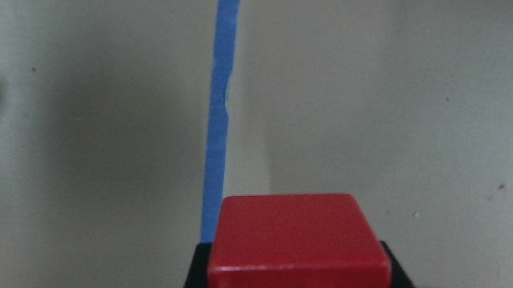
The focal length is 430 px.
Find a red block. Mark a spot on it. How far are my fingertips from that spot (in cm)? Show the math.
Where the fingertips would meet: at (289, 265), depth ≈ 16.0 cm
Red block: at (300, 263), depth ≈ 12.4 cm
Ahead = object depth - fingertip depth = 12.4 - 16.0 = -3.6 cm
Right of the fingertips ≈ 0.0 cm
Down from the fingertips ≈ -1.4 cm
Total distance = sqrt(ahead^2 + right^2 + down^2) = sqrt((-3.6)^2 + 0.0^2 + (-1.4)^2) = 3.9 cm
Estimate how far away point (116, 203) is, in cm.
21.7
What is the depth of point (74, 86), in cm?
20.3
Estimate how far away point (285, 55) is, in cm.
20.9
